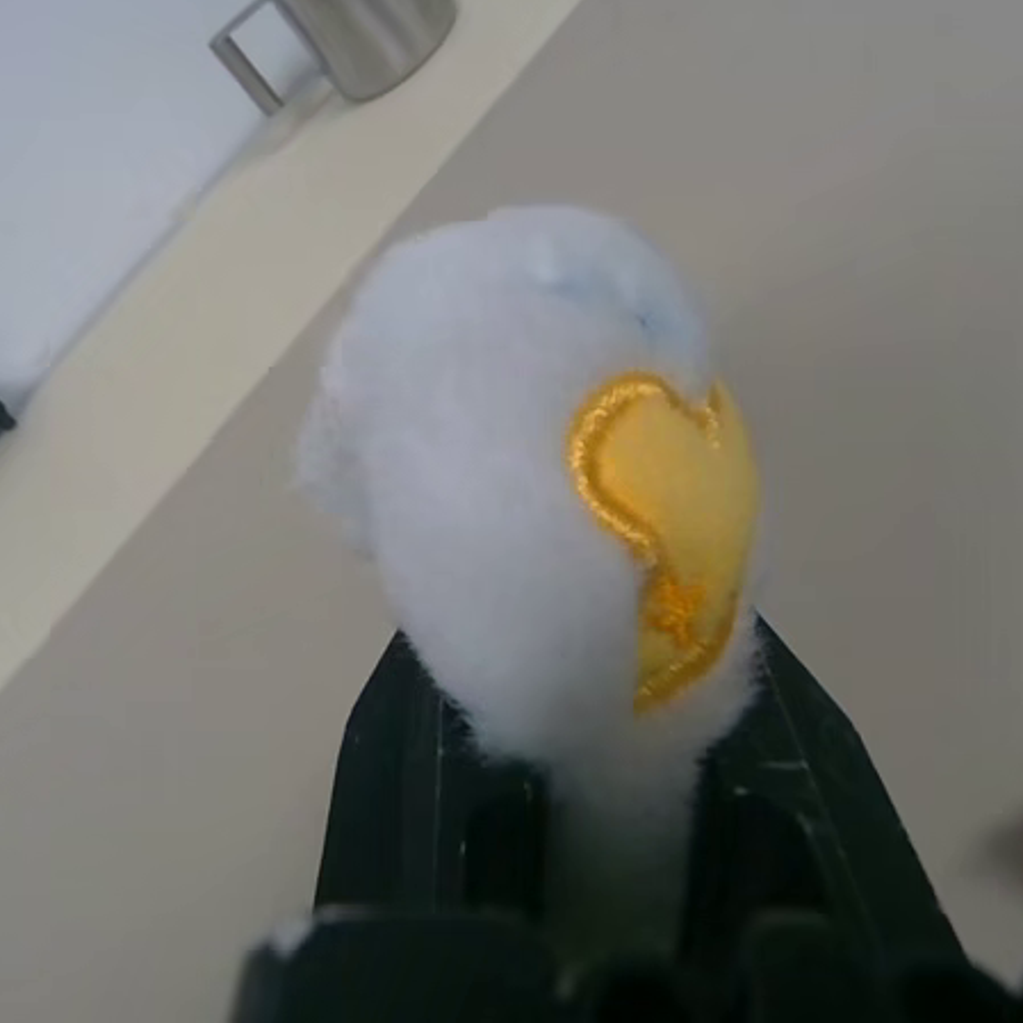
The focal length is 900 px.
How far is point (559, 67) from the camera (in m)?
0.400
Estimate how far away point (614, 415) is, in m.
0.063
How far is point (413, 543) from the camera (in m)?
0.062
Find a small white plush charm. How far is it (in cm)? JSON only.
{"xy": [525, 443], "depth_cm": 6.1}
